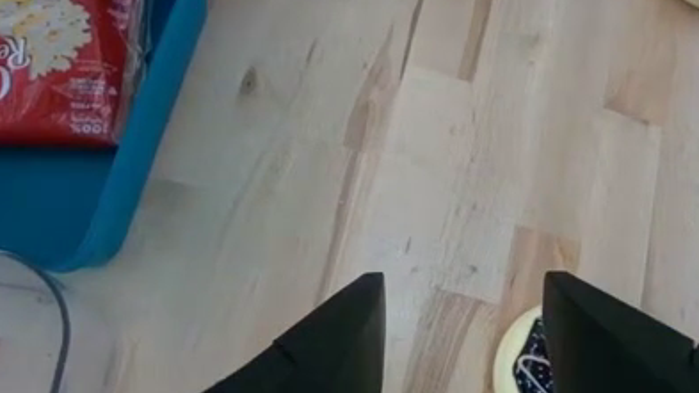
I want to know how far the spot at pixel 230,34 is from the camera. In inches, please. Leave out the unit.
13.6
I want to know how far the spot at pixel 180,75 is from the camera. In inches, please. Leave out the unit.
12.6
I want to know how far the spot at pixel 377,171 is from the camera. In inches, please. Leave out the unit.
13.1
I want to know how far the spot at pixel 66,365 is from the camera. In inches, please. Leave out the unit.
11.6
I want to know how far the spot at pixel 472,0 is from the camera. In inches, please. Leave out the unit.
14.4
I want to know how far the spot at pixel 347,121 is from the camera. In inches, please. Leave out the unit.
13.3
